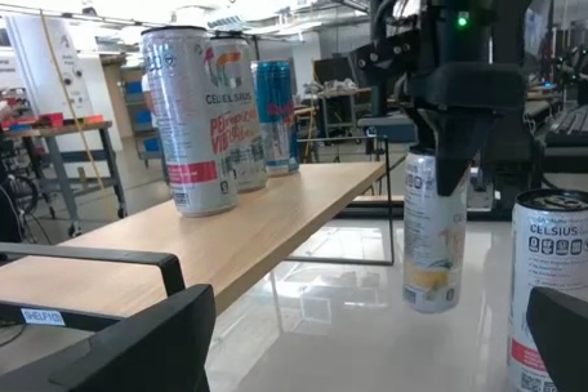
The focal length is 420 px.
Input: Going sideways from the left border of the picture to the white can seen at (190,105), would the path cross the near-edge can seen at (432,212)'s horizontal position?
Output: no
Input: Would a small leftward step of the gripper, as seen by the wrist camera, shrink its side-to-side gap to the near-edge can seen at (432,212)?
Output: no
